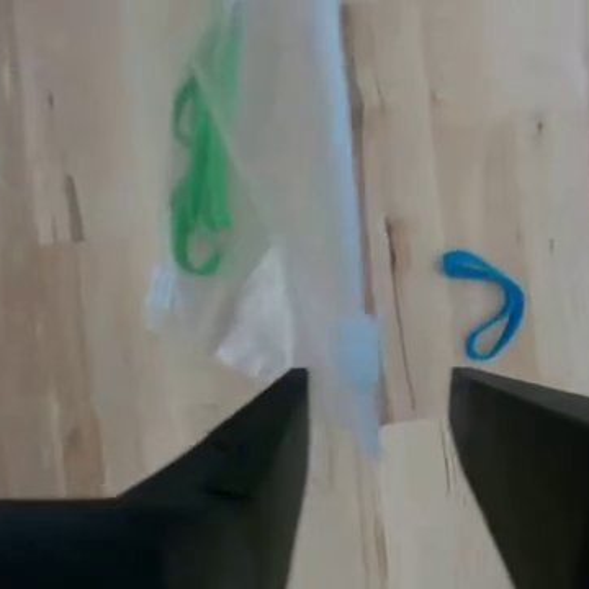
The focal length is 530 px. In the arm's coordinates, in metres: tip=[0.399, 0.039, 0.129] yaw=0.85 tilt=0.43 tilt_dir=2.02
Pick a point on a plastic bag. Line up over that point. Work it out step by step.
Plastic bag: at (262, 296)
Where the gripper would land: (300, 349)
Error right in the picture ≈ -0.017 m
Error up in the picture ≈ 0.022 m
Picture right, in the arm's axes = (cos(yaw), sin(yaw)) = (cos(0.85), sin(0.85)) = (0.660, 0.751)
Picture up, in the arm's axes = (-sin(yaw), cos(yaw)) = (-0.751, 0.660)
Move = error right · picture right + error up · picture up = -0.017 · (0.660, 0.751) + 0.022 · (-0.751, 0.660) = (-0.028, 0.002) m
Target = tip + move = (0.399, 0.039) + (-0.028, 0.002) = (0.371, 0.041) m
Distance to move = √((-0.028)² + 0.002²) = 0.028 m
Already lined up (within 0.02 m)? 0.028 ≥ 0.02, so no
